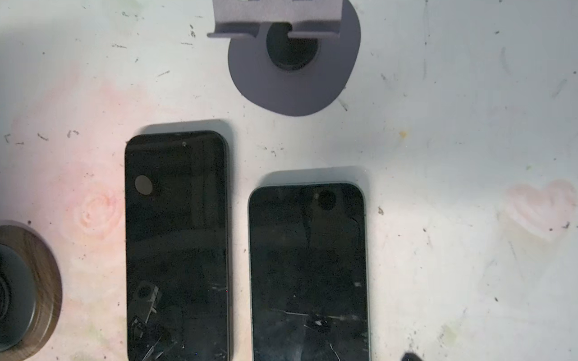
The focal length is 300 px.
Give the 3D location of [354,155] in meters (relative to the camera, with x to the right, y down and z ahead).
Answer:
(0.041, -0.014, 0.196)

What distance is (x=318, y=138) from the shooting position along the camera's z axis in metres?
0.20

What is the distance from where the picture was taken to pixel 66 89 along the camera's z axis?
22.0 centimetres

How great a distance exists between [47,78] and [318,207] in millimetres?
221

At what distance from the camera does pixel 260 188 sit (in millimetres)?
192

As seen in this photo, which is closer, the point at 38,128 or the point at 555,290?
the point at 555,290

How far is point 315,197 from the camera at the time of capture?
189 millimetres

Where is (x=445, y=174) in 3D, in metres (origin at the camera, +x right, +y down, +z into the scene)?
(0.094, -0.003, 0.190)

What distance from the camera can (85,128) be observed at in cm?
21.6

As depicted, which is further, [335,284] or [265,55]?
[265,55]

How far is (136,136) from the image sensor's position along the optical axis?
20.1 cm

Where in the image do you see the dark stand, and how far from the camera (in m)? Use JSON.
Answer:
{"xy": [44, 285], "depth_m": 0.203}

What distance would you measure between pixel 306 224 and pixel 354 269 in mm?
38

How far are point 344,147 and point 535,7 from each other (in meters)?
0.13

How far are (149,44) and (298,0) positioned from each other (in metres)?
0.13

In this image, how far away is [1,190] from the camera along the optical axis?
22.0 cm

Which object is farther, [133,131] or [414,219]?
[133,131]

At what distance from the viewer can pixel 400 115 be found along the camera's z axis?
195 mm
